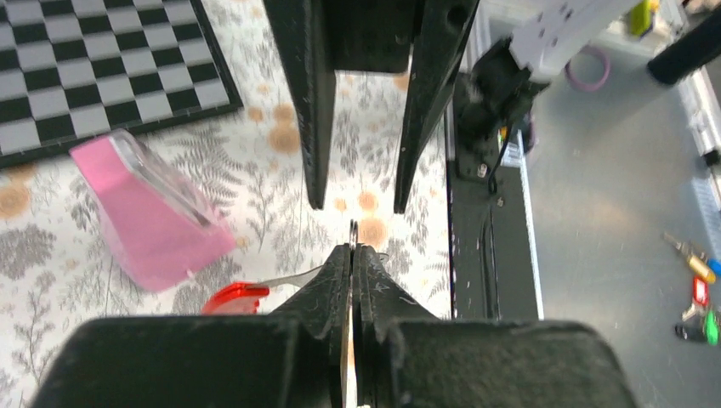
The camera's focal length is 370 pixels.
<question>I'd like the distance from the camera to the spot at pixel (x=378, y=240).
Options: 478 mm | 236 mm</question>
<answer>478 mm</answer>
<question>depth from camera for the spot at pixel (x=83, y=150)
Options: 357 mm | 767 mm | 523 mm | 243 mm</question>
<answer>243 mm</answer>
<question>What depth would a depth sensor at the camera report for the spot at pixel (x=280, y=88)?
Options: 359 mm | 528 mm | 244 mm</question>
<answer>528 mm</answer>
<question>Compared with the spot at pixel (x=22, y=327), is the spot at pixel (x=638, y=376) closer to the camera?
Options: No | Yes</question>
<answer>No</answer>
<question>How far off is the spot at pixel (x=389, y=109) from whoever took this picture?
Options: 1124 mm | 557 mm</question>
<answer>557 mm</answer>
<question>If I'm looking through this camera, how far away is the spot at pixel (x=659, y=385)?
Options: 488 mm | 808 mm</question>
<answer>488 mm</answer>
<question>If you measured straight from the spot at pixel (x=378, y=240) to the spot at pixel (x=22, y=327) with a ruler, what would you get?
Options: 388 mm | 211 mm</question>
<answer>388 mm</answer>
